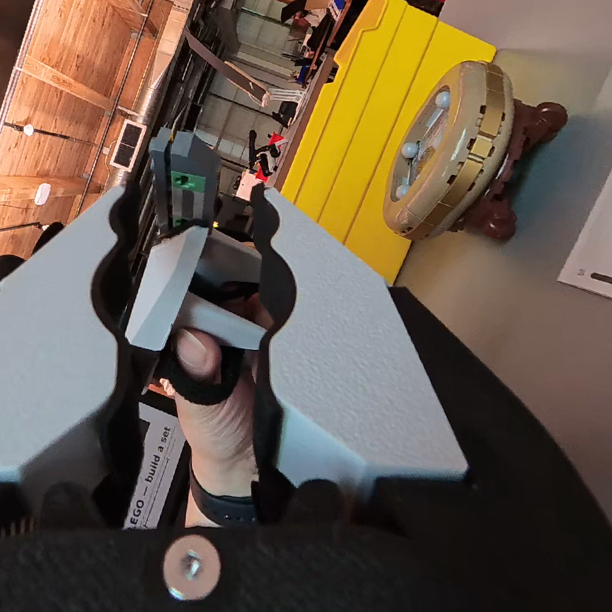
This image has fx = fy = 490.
Of the two, pixel <401, 300> and pixel <472, 561>, which one is farther back? Reply in plain English. Pixel <401, 300> lies farther out.
Is pixel <508, 426> further back in the scene than pixel <517, 133>? Return a boolean. False
From this vantage point, how far off is pixel <348, 239>? Roughly is fine. Reply in plain English. 40 cm, roughly.
In this picture, how far from the camera is pixel <291, 337>? Roughly is fine. Reply in plain English. Estimated at 9 cm.
Is the separation between pixel <489, 600> and the camera under 2 cm? Return a boolean. False
